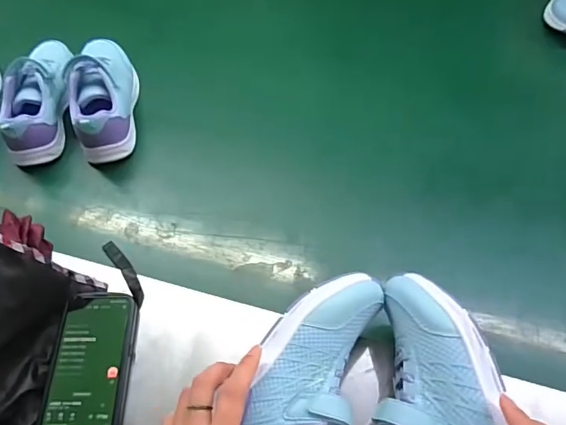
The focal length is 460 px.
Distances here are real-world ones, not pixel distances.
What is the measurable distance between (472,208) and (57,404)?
1.693ft

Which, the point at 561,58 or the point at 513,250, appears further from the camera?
the point at 561,58

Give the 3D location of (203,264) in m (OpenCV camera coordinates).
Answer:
(-0.095, 0.062, 0.540)

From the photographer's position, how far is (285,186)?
2.020ft

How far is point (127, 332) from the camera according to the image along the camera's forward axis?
0.462 metres

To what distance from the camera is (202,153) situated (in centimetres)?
65.4

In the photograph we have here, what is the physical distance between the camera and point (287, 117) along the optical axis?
0.692m

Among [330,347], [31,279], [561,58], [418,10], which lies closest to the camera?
[330,347]

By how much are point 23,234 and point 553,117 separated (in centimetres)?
69.0

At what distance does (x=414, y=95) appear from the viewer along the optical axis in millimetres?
715

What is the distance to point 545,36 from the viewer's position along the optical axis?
784 mm

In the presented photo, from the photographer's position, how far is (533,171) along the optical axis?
62.5cm

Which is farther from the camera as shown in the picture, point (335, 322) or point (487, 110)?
point (487, 110)

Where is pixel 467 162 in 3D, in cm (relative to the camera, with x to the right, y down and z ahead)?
(24.5, -6.5, 64.3)

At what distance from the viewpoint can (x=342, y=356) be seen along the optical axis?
398mm

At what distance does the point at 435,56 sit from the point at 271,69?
258 millimetres

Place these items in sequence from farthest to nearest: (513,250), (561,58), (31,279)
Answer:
(561,58) > (513,250) > (31,279)

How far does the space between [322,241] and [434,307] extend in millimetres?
182

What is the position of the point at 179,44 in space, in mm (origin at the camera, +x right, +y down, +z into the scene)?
(-184, -295, 821)

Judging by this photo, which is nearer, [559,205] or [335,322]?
[335,322]

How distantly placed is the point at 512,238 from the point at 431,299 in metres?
0.210

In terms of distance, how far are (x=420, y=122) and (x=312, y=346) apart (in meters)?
0.420

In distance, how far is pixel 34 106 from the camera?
63.5cm
